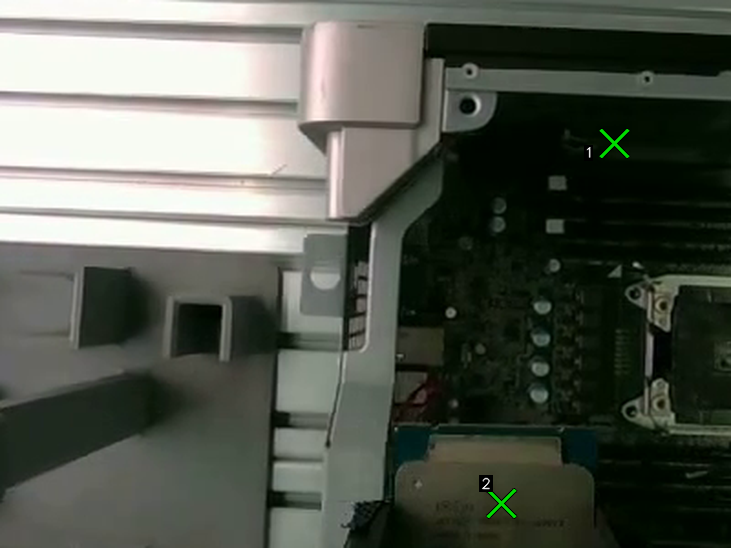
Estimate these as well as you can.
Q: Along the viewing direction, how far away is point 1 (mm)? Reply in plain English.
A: About 319 mm.
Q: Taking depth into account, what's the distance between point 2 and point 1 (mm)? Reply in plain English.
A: Approximately 217 mm.
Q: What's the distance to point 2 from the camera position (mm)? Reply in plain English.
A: The camera is 152 mm from point 2.
